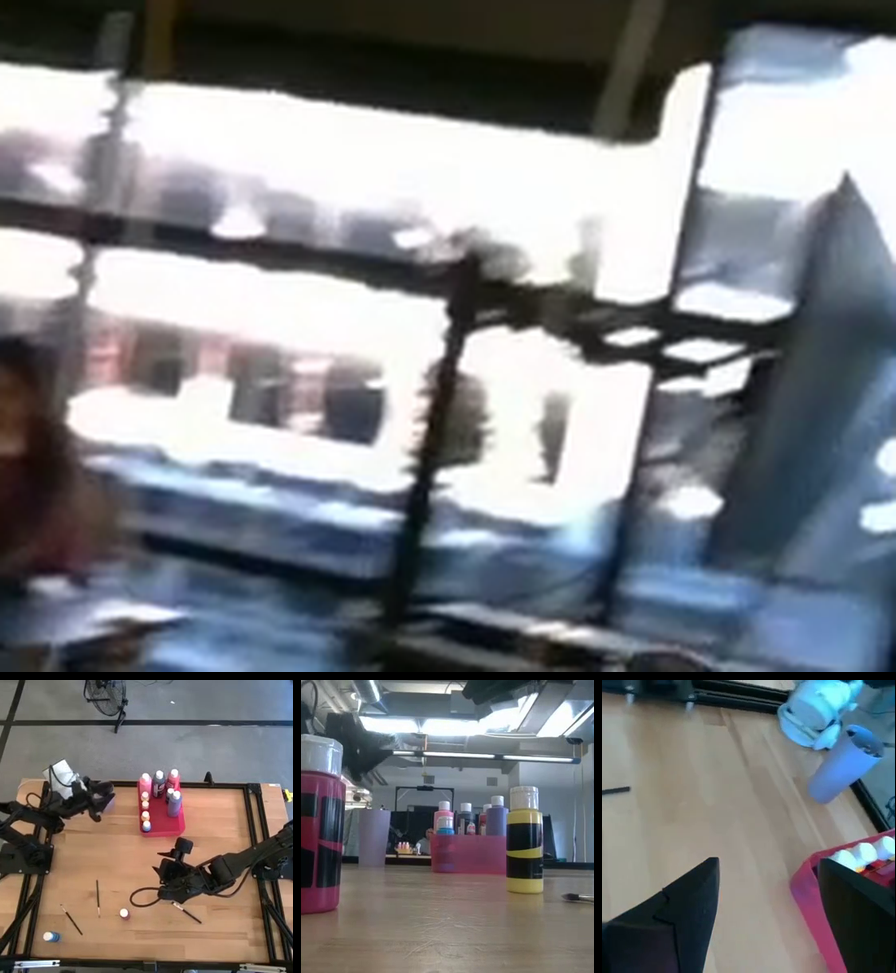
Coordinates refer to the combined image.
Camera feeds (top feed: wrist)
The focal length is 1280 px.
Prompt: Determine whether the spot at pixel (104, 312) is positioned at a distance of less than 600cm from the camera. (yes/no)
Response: yes

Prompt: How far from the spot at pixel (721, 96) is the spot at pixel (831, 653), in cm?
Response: Just about 140.2cm.

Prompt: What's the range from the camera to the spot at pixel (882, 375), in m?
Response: I'd say 1.131m.

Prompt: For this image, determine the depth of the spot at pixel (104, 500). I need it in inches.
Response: It's about 112.1in away.

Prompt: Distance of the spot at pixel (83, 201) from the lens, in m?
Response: Roughly 3.540m from the viewpoint.

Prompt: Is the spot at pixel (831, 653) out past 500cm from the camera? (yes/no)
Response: no

